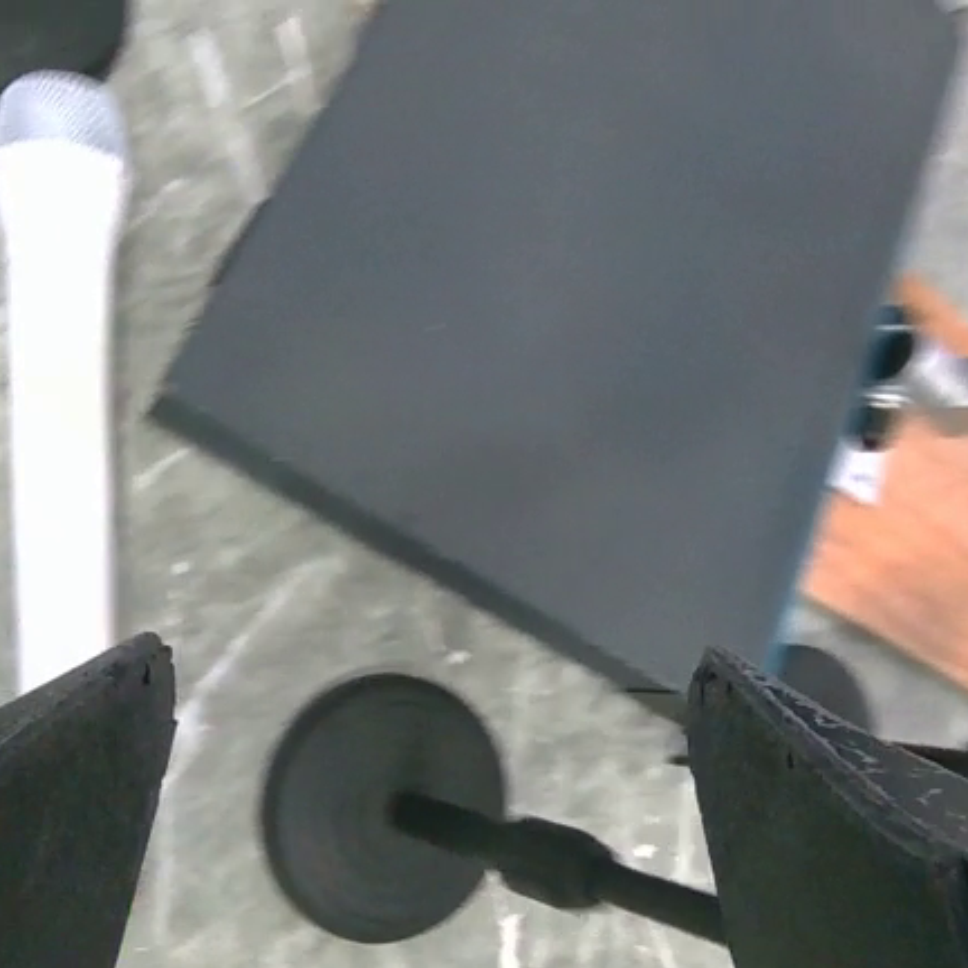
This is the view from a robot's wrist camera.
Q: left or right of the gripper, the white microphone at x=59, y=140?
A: left
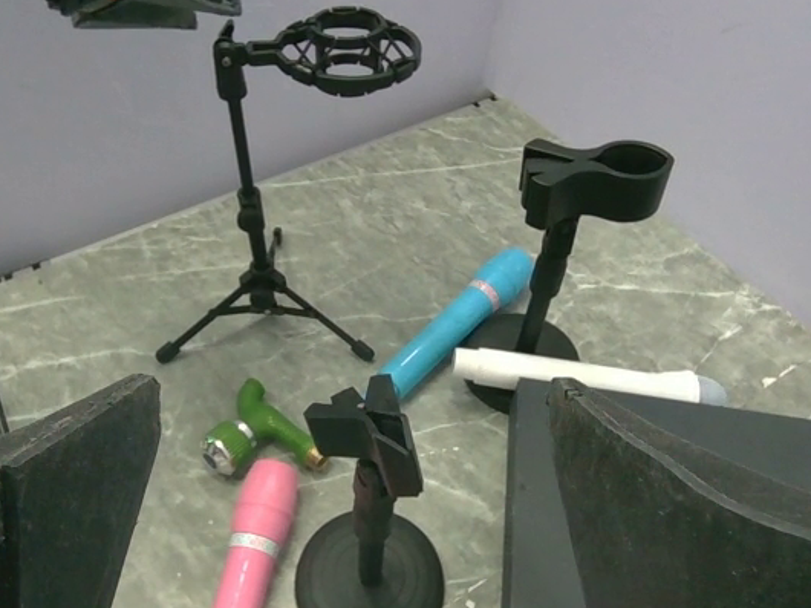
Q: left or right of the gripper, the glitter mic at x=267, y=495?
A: left
